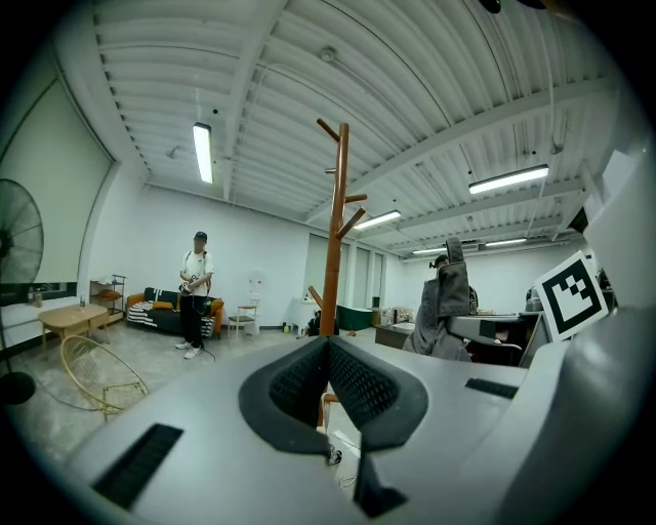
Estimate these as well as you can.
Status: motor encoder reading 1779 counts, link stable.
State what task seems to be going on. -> It isn't certain, but the gripper seems to be positioned near a wooden coat rack while a person stands by holding something.
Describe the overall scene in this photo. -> This is a fisheye view of a large white room with a corrugated ceiling, long ceiling lights and a concrete-looking floor. A wooden coat rack rises in the middle, with a person in a cap standing near a sofa on the left and grey items hanging near a desk on the right. A pale device with dark inserts fills the foreground, and a black-and-white square marker is visible on the right.
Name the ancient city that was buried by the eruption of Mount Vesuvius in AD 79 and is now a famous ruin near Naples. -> Pompeii
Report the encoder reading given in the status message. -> 1779 counts
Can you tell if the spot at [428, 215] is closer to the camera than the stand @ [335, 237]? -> no
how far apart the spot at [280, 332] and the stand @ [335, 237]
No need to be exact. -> 4.9 metres
